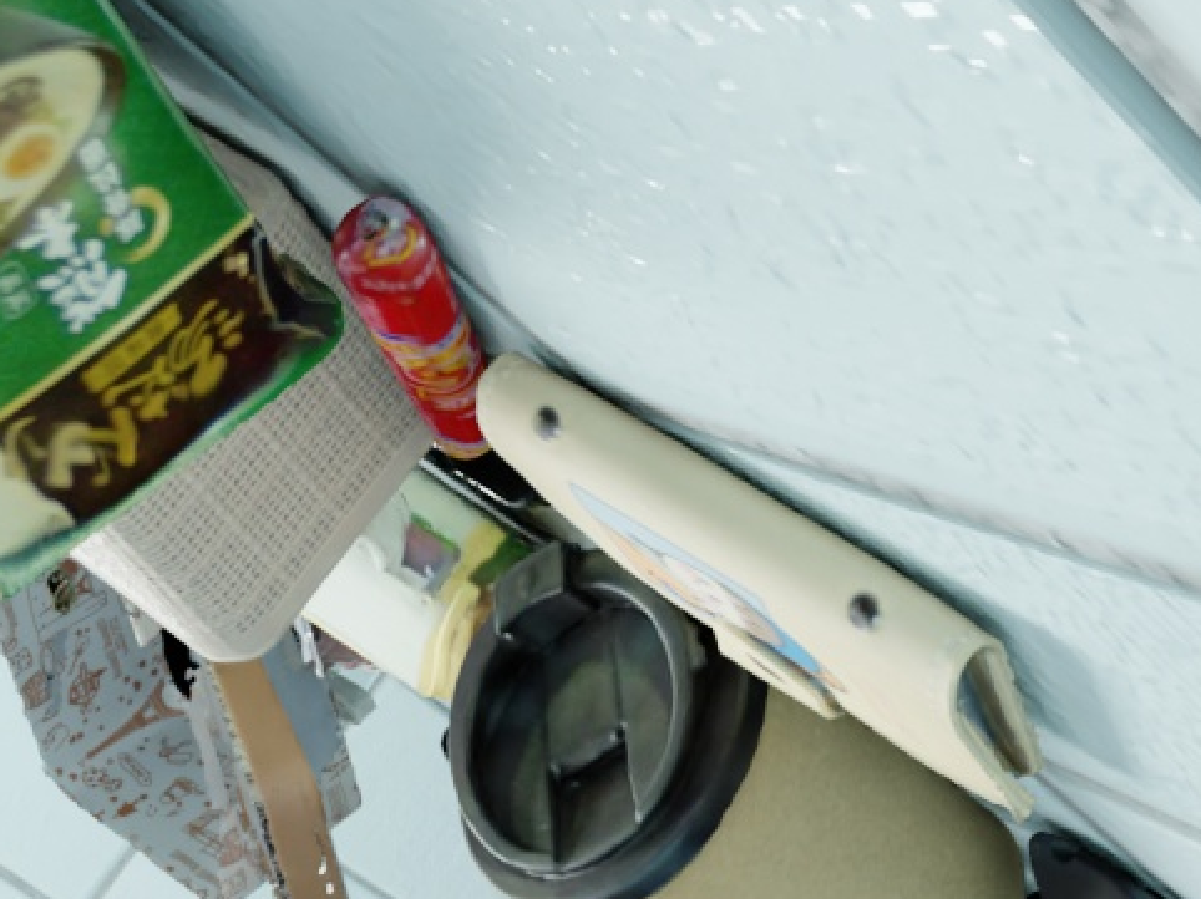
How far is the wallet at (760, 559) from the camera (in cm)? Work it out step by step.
Opposite edges: (478, 419), (1043, 758)
Physical span: about 13.1 cm
Span in pixels = sqrt((1043 - 478)^2 + (758 - 419)^2) = 659 px
Focal length: about 2290 px
Distance from the camera = focal length * physical span / span in pixels = 2290 * 13.1 / 659 = 45.5 cm
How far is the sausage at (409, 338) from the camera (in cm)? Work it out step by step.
Opposite edges: (358, 203), (484, 456)
Physical span: about 5.8 cm
Span in pixels = sqrt((484 - 358)^2 + (456 - 203)^2) = 283 px
Distance from the camera = focal length * physical span / span in pixels = 2290 * 5.8 / 283 = 46.9 cm
